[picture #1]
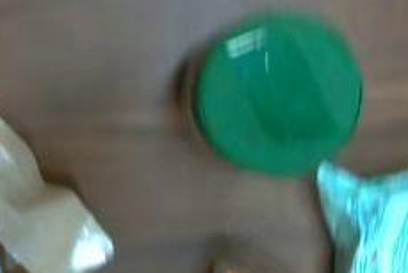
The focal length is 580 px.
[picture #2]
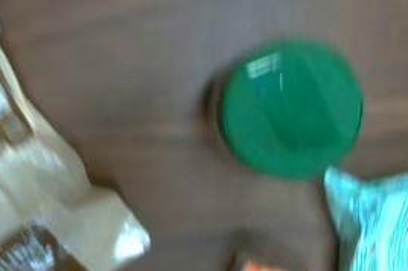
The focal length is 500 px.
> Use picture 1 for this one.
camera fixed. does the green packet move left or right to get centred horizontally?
left
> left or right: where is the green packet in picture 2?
right
